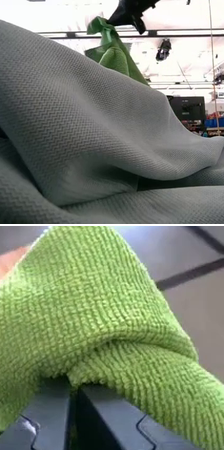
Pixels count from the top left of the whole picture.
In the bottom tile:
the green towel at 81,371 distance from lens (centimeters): 10
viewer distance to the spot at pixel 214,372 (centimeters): 162
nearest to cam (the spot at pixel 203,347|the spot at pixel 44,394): spot at pixel 44,394
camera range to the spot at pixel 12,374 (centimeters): 10
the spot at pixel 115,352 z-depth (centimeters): 10
